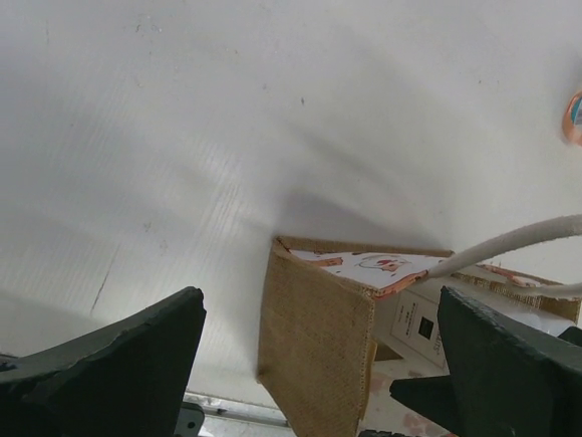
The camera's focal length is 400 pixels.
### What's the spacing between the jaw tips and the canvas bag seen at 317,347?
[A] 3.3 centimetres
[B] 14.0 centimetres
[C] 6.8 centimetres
B

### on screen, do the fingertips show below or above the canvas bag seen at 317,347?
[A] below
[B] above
B

